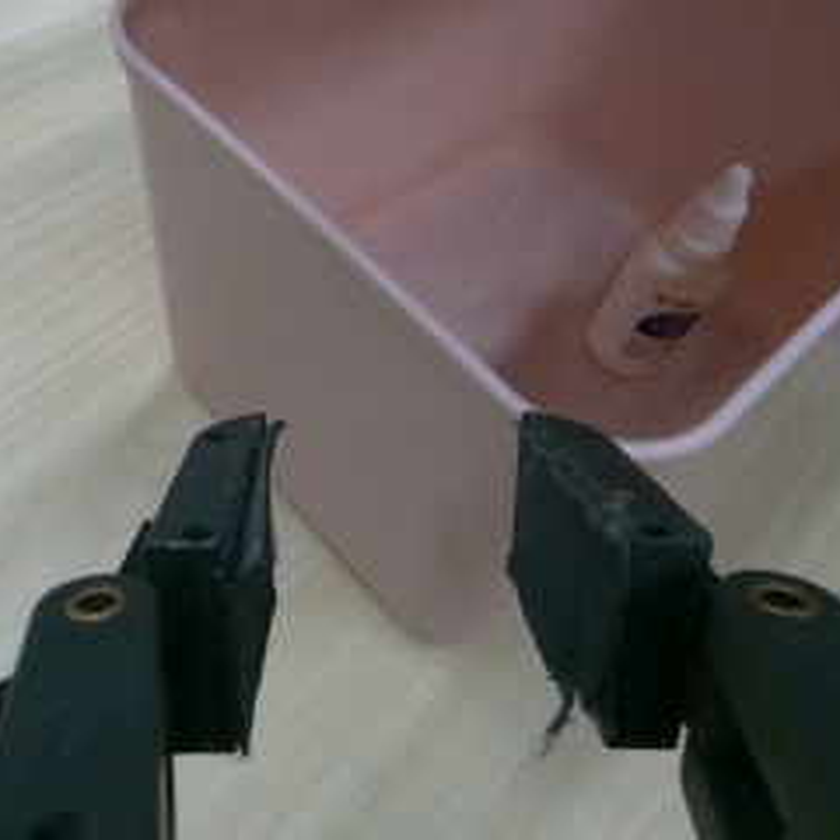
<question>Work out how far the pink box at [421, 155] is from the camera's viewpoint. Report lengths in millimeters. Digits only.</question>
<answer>322</answer>
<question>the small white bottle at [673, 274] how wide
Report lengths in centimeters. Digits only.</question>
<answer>2.9</answer>
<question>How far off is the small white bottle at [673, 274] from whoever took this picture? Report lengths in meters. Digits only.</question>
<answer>0.246</answer>
